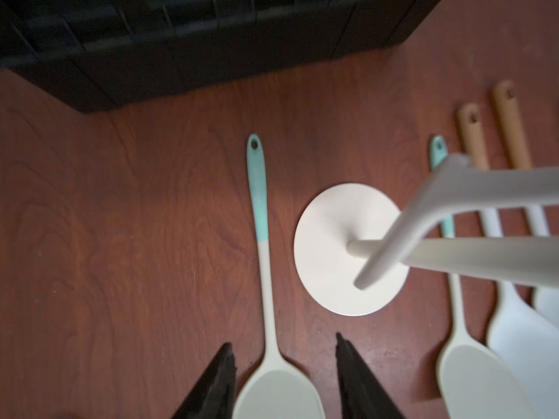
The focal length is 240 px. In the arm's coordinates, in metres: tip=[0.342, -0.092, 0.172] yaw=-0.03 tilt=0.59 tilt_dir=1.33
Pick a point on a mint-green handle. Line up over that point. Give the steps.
Mint-green handle: at (255, 150)
Spot straight below the gripper: (267, 284)
Offset right in the picture ≈ -0.015 m
Offset up in the picture ≈ 0.133 m
Picture right, in the arm's axes = (cos(yaw), sin(yaw)) = (cos(-0.03), sin(-0.03)) = (1.000, -0.030)
Picture up, in the arm's axes = (-sin(yaw), cos(yaw)) = (0.030, 1.000)
Move = offset right × picture right + offset up × picture up = -0.015 × (1.000, -0.030) + 0.133 × (0.030, 1.000) = (-0.011, 0.133) m
New position = tip + move = (0.342, -0.092) + (-0.011, 0.133) = (0.331, 0.041) m
Distance to move = √((-0.011)² + 0.133²) = 0.133 m
Lined up before the move (within 0.02 m)? 0.133 ≥ 0.02, so no
